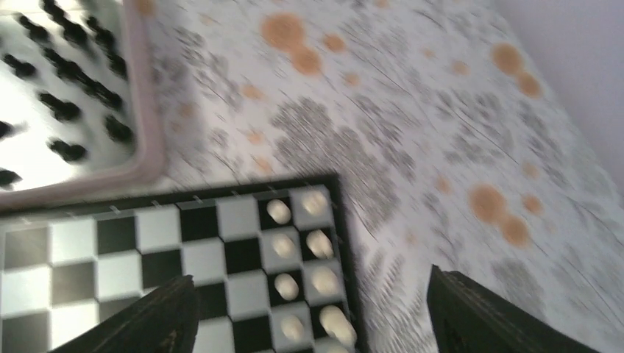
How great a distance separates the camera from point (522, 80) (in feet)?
1.21

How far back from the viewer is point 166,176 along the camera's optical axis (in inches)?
11.07

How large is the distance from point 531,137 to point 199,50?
372 millimetres

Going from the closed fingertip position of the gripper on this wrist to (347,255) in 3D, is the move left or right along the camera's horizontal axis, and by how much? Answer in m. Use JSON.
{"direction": "right", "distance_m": 0.028}

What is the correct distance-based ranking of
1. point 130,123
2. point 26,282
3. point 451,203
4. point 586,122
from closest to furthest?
point 26,282, point 130,123, point 451,203, point 586,122

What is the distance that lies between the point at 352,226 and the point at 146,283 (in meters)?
0.18

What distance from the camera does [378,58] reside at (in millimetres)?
343

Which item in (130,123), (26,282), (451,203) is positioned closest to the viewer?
(26,282)

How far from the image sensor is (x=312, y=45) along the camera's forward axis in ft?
1.09

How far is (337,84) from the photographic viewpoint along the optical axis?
0.33 m

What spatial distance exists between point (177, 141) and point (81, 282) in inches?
5.30

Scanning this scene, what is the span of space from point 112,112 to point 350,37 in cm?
24.9

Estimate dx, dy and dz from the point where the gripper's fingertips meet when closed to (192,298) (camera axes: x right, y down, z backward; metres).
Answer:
(-0.037, 0.001, 0.004)

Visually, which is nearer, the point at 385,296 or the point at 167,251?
the point at 167,251

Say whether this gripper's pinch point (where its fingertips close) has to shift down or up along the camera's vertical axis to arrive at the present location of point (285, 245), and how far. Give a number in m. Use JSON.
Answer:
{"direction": "down", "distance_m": 0.022}

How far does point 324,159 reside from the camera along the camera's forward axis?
12.18 inches

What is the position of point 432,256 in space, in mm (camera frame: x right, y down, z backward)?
(116, 75, -307)

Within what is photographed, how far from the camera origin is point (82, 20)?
294 mm

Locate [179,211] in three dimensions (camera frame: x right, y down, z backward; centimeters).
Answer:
(-11.1, 2.7, -26.2)

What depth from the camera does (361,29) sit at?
0.35 meters

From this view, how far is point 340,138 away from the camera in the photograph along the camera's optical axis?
31.6cm

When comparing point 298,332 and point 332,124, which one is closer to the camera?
point 298,332

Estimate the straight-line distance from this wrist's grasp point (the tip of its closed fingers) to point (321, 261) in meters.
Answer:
0.18

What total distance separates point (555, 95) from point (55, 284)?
0.54m

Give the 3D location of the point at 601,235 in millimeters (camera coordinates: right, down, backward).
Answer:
(317, 62, -344)

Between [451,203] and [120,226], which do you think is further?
[451,203]

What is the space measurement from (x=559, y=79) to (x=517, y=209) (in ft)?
0.55
